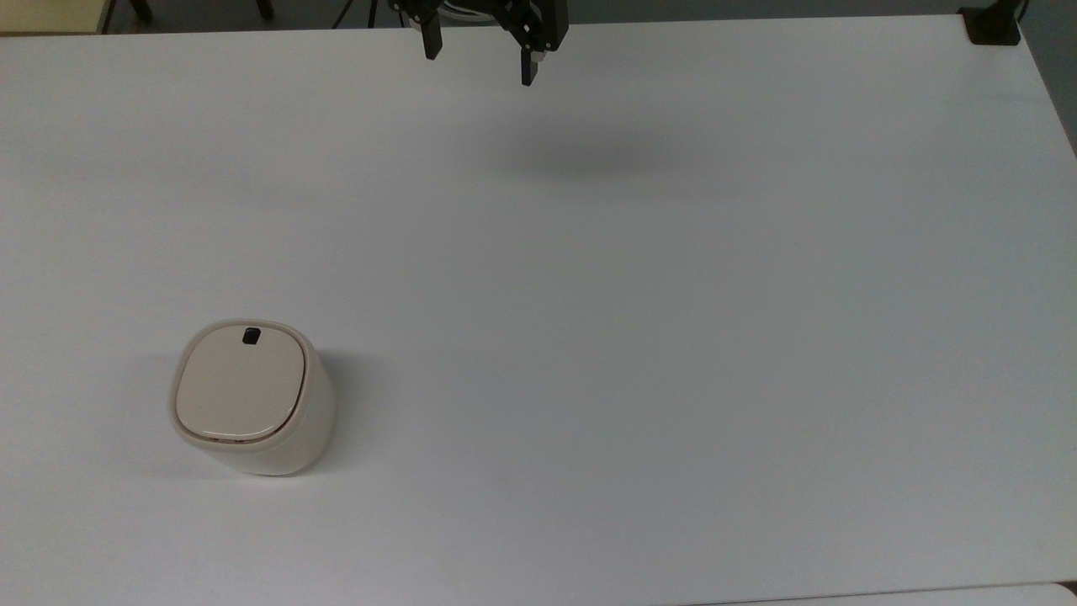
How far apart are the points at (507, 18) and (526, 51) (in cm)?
3.7
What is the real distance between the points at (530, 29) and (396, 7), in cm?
11.4
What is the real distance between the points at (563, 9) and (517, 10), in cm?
3.7
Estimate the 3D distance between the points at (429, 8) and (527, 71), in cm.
9.4
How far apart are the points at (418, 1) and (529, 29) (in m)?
0.10
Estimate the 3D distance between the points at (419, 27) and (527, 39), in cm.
10.3
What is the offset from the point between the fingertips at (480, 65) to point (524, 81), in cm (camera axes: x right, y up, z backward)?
3.9, -1.9, 1.8
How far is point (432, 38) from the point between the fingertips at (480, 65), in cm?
4.7
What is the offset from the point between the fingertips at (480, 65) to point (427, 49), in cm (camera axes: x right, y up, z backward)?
-4.6, 1.2, 0.7
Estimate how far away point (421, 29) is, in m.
0.64
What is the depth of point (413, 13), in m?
0.62
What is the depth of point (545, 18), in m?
0.58
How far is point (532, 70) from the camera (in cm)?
63.5
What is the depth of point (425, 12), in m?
0.62
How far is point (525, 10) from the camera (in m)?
0.60
